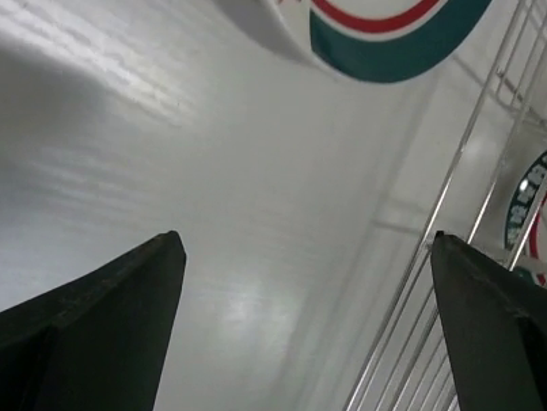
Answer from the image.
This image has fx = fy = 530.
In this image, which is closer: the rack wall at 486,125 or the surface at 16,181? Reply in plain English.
In the comparison between the rack wall at 486,125 and the surface at 16,181, the closer to the camera is the surface at 16,181.
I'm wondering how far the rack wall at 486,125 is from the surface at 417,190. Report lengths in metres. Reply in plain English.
Between the surface at 417,190 and the rack wall at 486,125, the distance is 0.083 m.
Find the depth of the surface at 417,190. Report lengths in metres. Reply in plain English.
The surface at 417,190 lies at roughly 0.324 m from the camera.
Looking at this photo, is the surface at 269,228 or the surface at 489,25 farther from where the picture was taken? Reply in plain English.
Between the surface at 269,228 and the surface at 489,25, the greater distance from the camera belongs to the surface at 489,25.
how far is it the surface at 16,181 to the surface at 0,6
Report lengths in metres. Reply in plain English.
The surface at 16,181 and the surface at 0,6 sit about 0.048 m from each other.
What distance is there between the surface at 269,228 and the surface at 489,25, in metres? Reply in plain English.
distance from the surface at 269,228 to the surface at 489,25 is roughly 0.194 m
